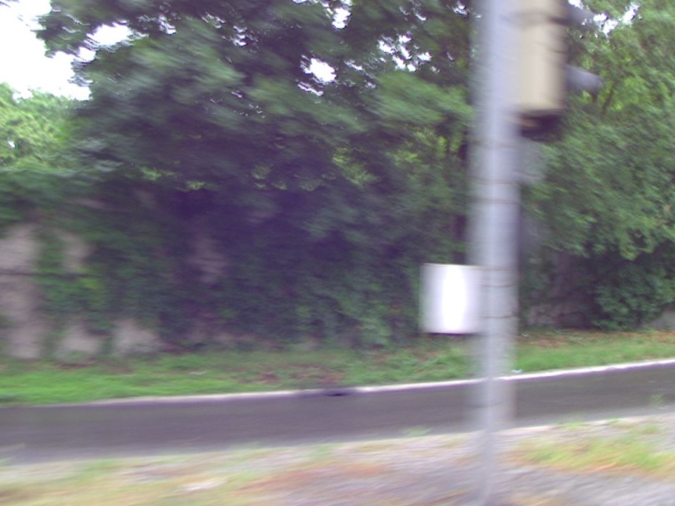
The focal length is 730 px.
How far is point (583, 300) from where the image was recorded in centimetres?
2031

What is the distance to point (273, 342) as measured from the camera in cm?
1318

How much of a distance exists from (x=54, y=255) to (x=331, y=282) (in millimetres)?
4750

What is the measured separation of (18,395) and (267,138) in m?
5.04

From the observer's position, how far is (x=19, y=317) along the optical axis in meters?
11.1

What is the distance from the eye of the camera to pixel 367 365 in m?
12.4

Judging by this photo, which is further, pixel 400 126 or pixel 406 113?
pixel 400 126

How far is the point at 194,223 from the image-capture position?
1355 cm

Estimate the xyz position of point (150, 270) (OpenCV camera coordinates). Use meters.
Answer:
(-3.21, 0.30, 12.24)

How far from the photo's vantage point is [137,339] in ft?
39.7

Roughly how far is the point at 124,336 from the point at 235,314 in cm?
206

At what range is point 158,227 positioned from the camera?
41.0 ft

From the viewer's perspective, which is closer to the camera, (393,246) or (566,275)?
(393,246)

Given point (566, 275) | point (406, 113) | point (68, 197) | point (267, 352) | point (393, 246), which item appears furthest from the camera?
point (566, 275)

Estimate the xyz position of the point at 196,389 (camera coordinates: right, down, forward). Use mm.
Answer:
(-1999, 1873, 10164)

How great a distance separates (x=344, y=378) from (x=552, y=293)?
1025 centimetres

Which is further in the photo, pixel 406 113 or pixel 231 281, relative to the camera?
pixel 231 281

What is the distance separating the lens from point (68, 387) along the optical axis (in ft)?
31.6

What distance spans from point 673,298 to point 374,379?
10.6 m

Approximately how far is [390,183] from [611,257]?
29.8 feet

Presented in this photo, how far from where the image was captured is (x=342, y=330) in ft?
44.2

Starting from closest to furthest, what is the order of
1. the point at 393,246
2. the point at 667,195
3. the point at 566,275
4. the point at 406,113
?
1. the point at 406,113
2. the point at 393,246
3. the point at 667,195
4. the point at 566,275

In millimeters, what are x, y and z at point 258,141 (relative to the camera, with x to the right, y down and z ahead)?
(-1236, -1660, 11251)
